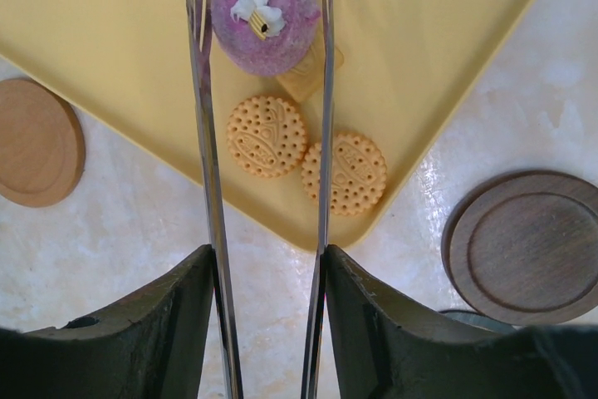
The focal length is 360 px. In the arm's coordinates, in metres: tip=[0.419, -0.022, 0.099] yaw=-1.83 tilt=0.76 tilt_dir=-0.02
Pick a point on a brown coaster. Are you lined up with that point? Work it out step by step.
Brown coaster: pixel (26, 128)
Where the gripper would land if lowered vertically: (298, 218)
Error right in the image: about -0.192 m
Error up in the image: about 0.056 m
Image right, in the arm's axes = (cos(yaw), sin(yaw)) = (cos(-1.83), sin(-1.83)) = (-0.256, -0.967)
Image up, in the arm's axes = (-sin(yaw), cos(yaw)) = (0.967, -0.256)
Move = error right * image right + error up * image up = -0.192 * (-0.256, -0.967) + 0.056 * (0.967, -0.256) = (0.103, 0.171) m
Goal = tip + move = (0.419, -0.022) + (0.103, 0.171) = (0.522, 0.149) m
Distance to move = sqrt(0.103^2 + 0.171^2) = 0.200 m
Lined up (within 0.02 m)? 0.200 >= 0.02, so no
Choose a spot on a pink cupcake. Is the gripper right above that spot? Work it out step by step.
Pink cupcake: pixel (262, 28)
Where the gripper would land if lowered vertically: (298, 218)
Error right in the image: about -0.008 m
Error up in the image: about 0.093 m
Image right, in the arm's axes = (cos(yaw), sin(yaw)) = (cos(-1.83), sin(-1.83)) = (-0.256, -0.967)
Image up, in the arm's axes = (-sin(yaw), cos(yaw)) = (0.967, -0.256)
Move = error right * image right + error up * image up = -0.008 * (-0.256, -0.967) + 0.093 * (0.967, -0.256) = (0.092, -0.016) m
Goal = tip + move = (0.419, -0.022) + (0.092, -0.016) = (0.511, -0.038) m
Distance to move = sqrt(0.092^2 + (-0.016)^2) = 0.093 m
Lined up (within 0.02 m)? 0.093 >= 0.02, so no
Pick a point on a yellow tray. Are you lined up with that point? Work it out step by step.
Yellow tray: pixel (101, 50)
Where the gripper would land if lowered vertically: (298, 218)
Error right in the image: about -0.128 m
Error up in the image: about 0.105 m
Image right, in the arm's axes = (cos(yaw), sin(yaw)) = (cos(-1.83), sin(-1.83)) = (-0.256, -0.967)
Image up, in the arm's axes = (-sin(yaw), cos(yaw)) = (0.967, -0.256)
Move = error right * image right + error up * image up = -0.128 * (-0.256, -0.967) + 0.105 * (0.967, -0.256) = (0.134, 0.097) m
Goal = tip + move = (0.419, -0.022) + (0.134, 0.097) = (0.553, 0.075) m
Distance to move = sqrt(0.134^2 + 0.097^2) = 0.165 m
Lined up (within 0.02 m)? 0.165 >= 0.02, so no
